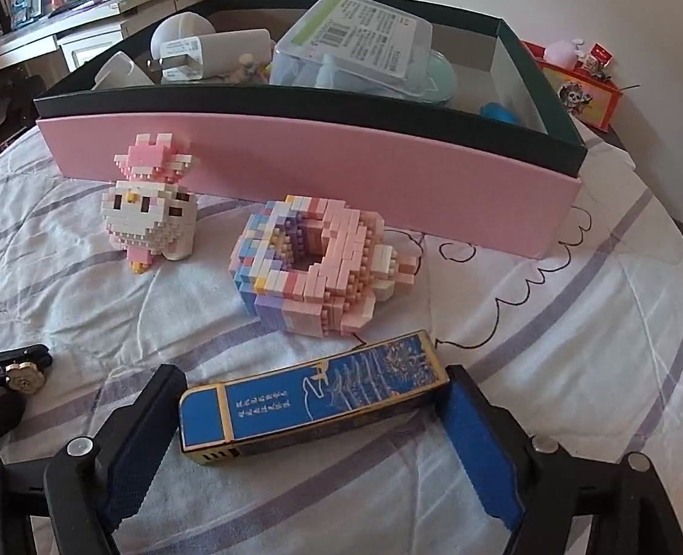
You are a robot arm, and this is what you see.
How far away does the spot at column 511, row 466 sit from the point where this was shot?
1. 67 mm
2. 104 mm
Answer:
1
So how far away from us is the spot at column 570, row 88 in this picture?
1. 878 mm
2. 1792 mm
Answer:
1
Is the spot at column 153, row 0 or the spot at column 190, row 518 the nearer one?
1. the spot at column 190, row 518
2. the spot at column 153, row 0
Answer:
1
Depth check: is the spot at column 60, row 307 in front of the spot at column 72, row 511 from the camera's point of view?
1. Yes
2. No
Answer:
2
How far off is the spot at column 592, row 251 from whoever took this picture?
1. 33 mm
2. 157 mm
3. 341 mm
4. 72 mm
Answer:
2
